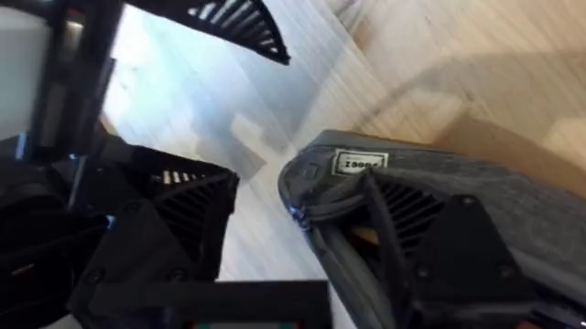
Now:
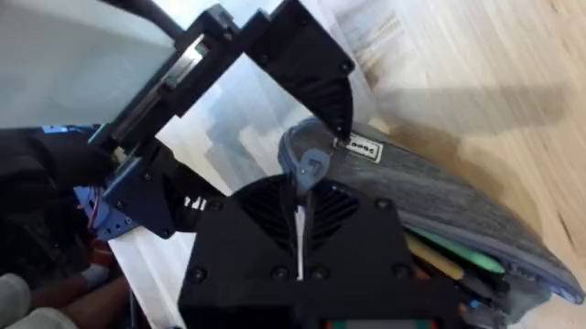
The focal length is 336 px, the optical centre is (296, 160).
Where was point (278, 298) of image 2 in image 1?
on the gripper
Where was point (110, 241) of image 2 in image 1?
hidden
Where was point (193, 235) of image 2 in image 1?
hidden
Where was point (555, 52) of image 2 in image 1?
out of view
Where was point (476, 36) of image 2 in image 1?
out of view
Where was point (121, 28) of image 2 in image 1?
out of view
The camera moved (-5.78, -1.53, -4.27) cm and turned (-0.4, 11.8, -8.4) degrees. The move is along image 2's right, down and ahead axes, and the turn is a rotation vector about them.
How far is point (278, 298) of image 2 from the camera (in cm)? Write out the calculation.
Match in image 1: it moves with the camera, so can't triangulate
Depth ≈ 10.0 cm
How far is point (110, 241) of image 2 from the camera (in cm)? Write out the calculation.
Match in image 1: hidden, so can't triangulate
Depth ≈ 42.1 cm
